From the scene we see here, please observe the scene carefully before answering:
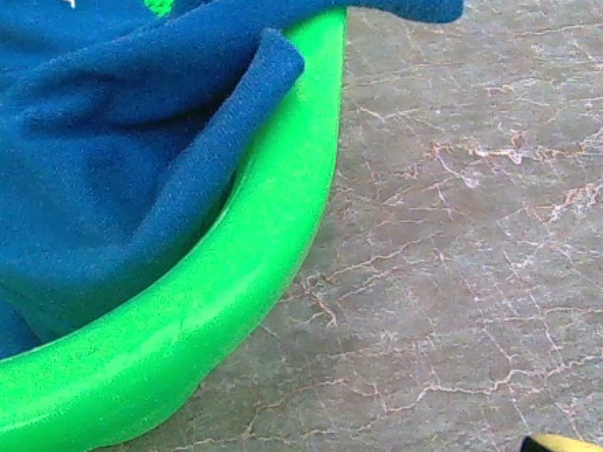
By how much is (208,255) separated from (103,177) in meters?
0.04

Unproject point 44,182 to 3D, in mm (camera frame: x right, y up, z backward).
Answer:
(-53, 9, -108)

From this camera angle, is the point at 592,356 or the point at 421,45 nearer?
the point at 592,356

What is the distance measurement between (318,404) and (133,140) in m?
0.10

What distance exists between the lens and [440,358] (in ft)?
0.57

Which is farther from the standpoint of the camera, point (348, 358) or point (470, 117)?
point (470, 117)

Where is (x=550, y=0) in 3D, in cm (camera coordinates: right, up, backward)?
(13.6, 12.3, -32.2)

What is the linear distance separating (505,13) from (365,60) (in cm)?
8.9

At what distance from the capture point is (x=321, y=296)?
0.19 meters

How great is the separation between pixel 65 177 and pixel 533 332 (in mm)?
150

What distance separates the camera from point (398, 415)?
16.1 centimetres

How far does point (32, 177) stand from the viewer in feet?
0.35

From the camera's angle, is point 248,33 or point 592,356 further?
point 592,356

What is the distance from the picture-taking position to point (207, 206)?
100 mm

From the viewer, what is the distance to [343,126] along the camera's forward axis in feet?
0.82

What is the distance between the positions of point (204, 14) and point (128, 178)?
38 mm

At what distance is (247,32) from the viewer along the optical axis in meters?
0.11

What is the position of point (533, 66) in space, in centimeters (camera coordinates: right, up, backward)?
(11.2, 7.7, -28.0)

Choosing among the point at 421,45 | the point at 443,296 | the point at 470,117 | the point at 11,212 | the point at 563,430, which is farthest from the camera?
the point at 421,45

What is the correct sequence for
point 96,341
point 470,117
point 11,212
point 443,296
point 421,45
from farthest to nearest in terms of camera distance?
1. point 421,45
2. point 470,117
3. point 443,296
4. point 11,212
5. point 96,341

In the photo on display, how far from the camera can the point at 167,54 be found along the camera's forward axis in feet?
0.36

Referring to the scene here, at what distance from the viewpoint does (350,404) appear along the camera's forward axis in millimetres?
163
